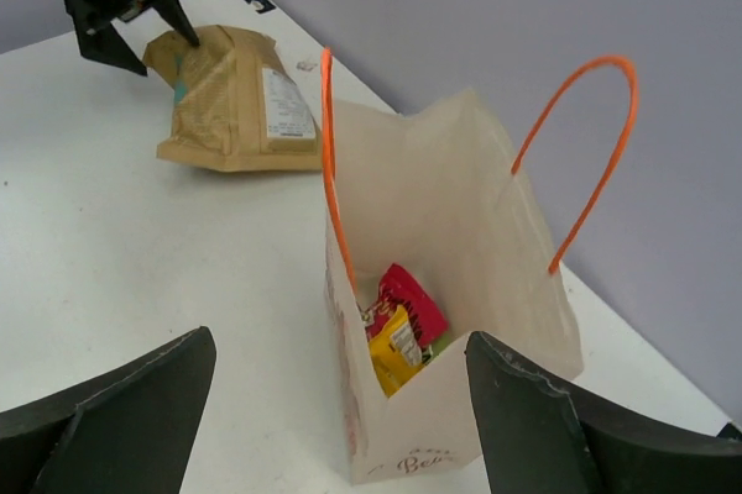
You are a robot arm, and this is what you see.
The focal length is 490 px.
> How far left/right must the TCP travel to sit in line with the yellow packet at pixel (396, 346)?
Right: 3.5 cm
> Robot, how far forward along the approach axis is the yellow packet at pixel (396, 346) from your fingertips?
13.8 cm
